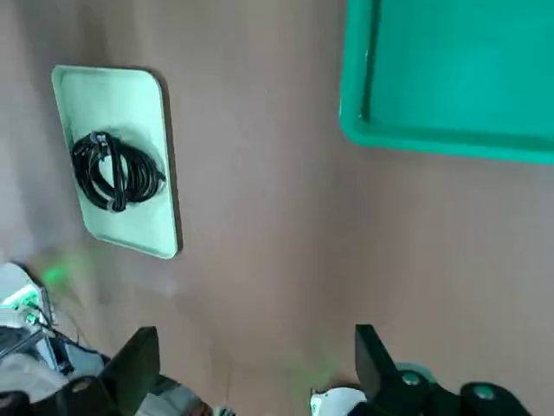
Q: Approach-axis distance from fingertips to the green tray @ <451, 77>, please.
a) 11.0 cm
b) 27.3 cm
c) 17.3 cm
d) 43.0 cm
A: b)
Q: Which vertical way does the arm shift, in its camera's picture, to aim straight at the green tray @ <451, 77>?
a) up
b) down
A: a)
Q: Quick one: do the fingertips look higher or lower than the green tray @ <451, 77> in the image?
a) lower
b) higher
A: a)
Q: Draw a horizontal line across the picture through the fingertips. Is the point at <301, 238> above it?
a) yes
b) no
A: a)
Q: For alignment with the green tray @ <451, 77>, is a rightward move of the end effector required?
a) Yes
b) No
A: a)
